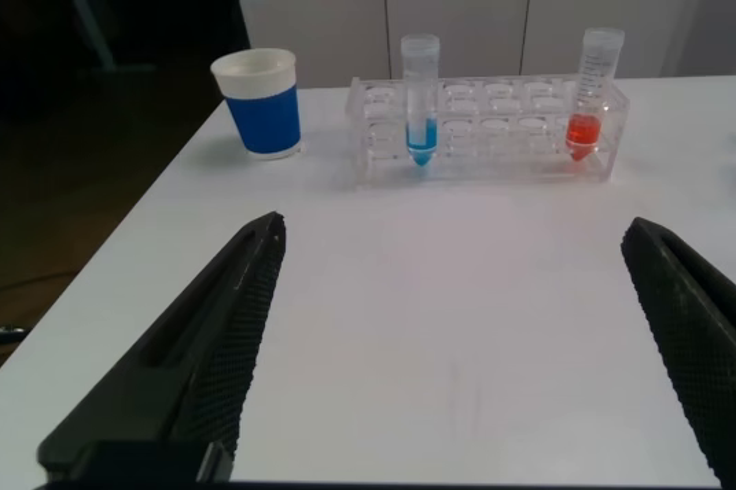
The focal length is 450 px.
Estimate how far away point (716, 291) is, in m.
0.088
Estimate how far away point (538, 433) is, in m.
0.232
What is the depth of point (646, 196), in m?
0.390
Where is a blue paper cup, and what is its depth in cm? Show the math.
Position in the image: (260, 118)
Edges: (251, 50), (259, 158)
Size in the image = √((259 - 251)² + (158 - 50)²) = 108 px
Actual size ≈ 10.8 cm
Distance = focal length · actual size / size in the image = 450 · 10.8 / 108 = 45.0 cm
